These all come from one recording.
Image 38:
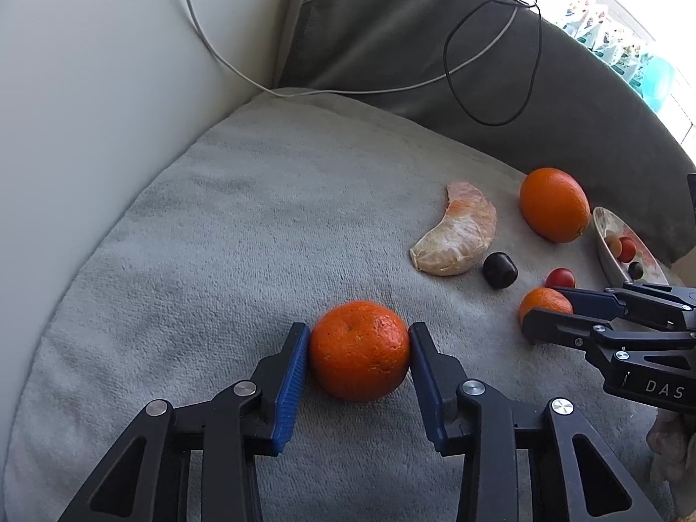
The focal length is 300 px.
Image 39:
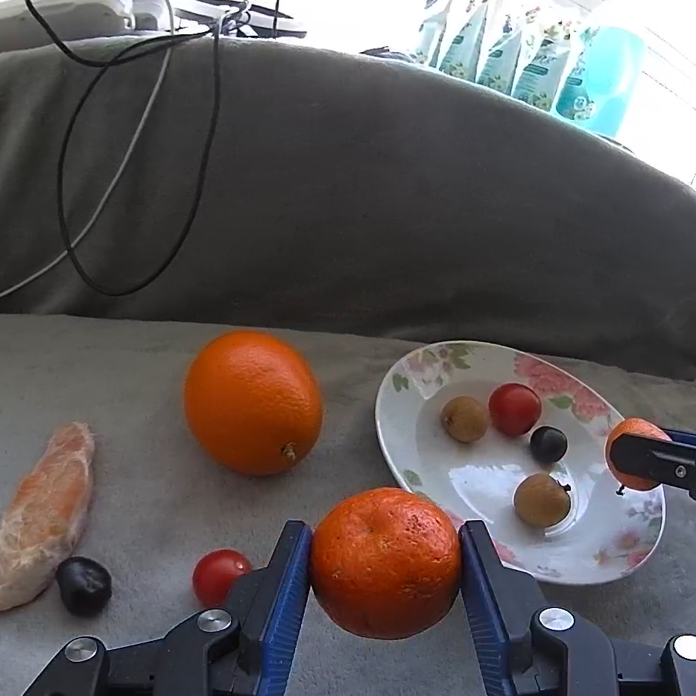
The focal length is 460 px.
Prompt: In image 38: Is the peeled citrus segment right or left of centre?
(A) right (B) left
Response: (A)

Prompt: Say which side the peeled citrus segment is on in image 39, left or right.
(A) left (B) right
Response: (A)

